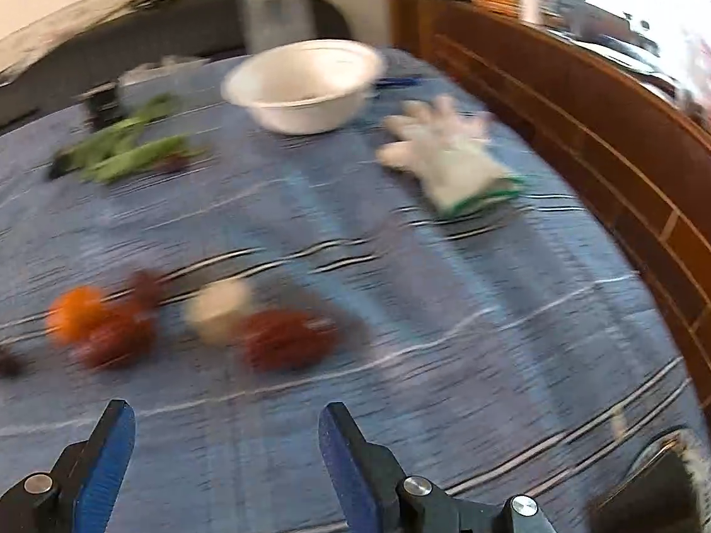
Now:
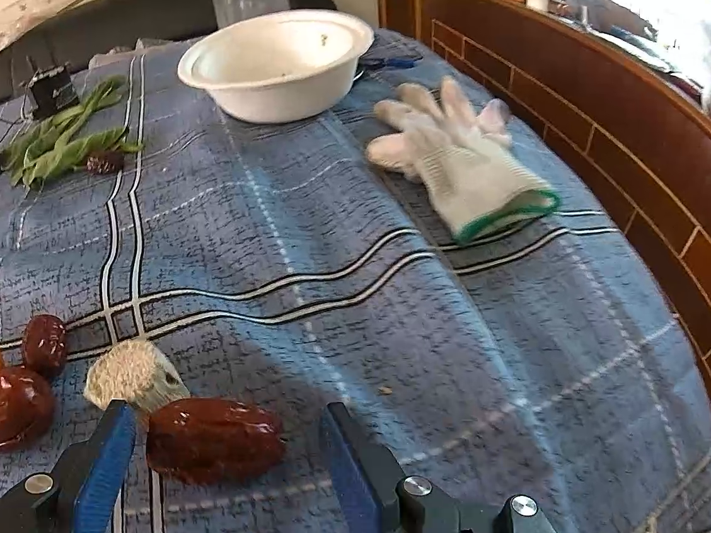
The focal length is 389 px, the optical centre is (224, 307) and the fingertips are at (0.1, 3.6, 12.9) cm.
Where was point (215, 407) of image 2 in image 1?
[286, 315]
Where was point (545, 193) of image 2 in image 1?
[514, 180]
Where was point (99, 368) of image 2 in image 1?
[191, 306]
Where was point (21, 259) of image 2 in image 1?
[110, 235]
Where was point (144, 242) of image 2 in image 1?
[216, 220]
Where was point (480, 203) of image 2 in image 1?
[463, 189]
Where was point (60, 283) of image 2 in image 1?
[152, 249]
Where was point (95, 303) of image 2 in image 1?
[184, 262]
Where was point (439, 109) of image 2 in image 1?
[433, 120]
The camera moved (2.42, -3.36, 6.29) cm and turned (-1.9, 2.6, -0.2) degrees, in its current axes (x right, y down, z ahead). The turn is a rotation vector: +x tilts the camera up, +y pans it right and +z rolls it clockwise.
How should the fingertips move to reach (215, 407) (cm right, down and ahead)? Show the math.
Match in image 1: (286, 315)
Lens distortion: small
With the camera's turn undone = (286, 315) rotated by (1.9, -2.6, 0.2) degrees = (268, 302)
Shift in y = 302 - 407 = -105 px
Pixels from centre = 302 - 307 = -5 px
Depth = (focal length * move down - pixels from centre * move ahead) / shift = (389 * (-3.36) - (-5) * 6.29) / (-105) = (-1307.04 - (-31.45)) / (-105) = -1275.59 / (-105) = 12.1 cm
Right of the camera = (x - centre x) * depth / focal length = (215 - 224) * 12.1 / 389 = -0.3 cm
Down from the camera = (y - centre y) * depth / focal length = (407 - 307) * 12.1 / 389 = 3.1 cm
From the fingertips = (right, down, depth) - fingertips = (-0.3, 3.1, 12.1) - (0.1, 3.6, 12.9) = (-0.4, -0.5, -0.8) cm
Between the fingers? yes
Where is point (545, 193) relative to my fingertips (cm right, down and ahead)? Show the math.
Match in image 1: (514, 180)
Lens distortion: noticeable, but triangulation still works here
With the camera's turn undone = (514, 180) rotated by (1.9, -2.6, 0.2) degrees = (491, 171)
Shift in x = 491 - 545 = -54 px
Pixels from centre = 491 - 224 = 267 px
Depth = (focal length * move right - pixels from centre * move ahead) / shift = (389 * 2.42 - 267 * 6.29) / (-54) = (941.38 - 1679.43) / (-54) = -738.05 / (-54) = 13.7 cm
Right of the camera: about 15.9 cm
Down from the camera: about -5.7 cm
From the fingertips = (right, down, depth) - fingertips = (15.9, -5.7, 13.7) - (0.1, 3.6, 12.9) = (15.8, -9.3, 0.8) cm
Between the fingers? no
